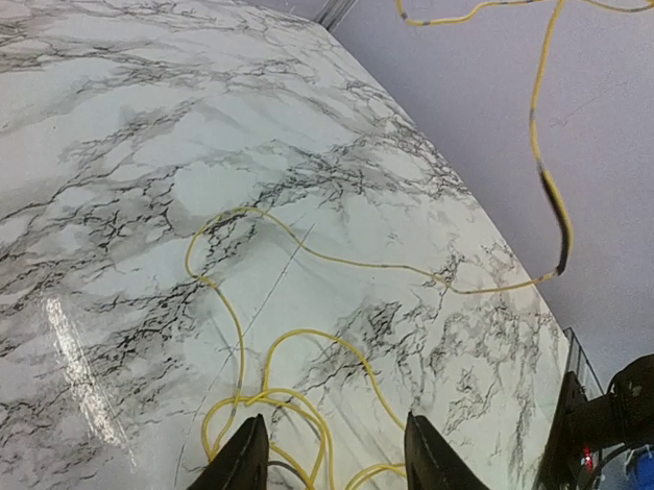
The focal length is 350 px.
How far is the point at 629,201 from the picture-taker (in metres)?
0.376

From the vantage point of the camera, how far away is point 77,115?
0.182m

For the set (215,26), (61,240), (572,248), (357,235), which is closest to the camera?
(61,240)

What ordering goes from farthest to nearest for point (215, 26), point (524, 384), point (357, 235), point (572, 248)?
point (572, 248), point (215, 26), point (524, 384), point (357, 235)

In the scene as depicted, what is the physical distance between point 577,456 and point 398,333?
28.3 centimetres

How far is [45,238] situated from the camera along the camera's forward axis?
0.136 meters

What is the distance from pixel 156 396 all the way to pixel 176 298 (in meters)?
0.050

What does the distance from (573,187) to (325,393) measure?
1.553 feet

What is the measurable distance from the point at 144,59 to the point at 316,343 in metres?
0.269

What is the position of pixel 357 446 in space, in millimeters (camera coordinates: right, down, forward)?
(16, 110, 171)

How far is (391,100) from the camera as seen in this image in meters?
0.520

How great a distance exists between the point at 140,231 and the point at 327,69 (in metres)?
0.373

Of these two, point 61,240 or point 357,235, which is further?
point 357,235

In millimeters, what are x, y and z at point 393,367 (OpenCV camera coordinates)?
(43, 80, 217)

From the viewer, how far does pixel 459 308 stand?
29.8cm

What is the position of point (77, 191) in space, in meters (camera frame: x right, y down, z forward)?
(-0.137, -0.030, 0.159)

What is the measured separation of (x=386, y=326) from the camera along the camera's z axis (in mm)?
235

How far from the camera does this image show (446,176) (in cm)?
46.2

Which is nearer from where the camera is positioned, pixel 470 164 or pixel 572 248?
pixel 572 248

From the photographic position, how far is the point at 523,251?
1.647 feet

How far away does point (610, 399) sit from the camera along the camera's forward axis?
0.872ft

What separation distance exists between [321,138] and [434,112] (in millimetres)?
311
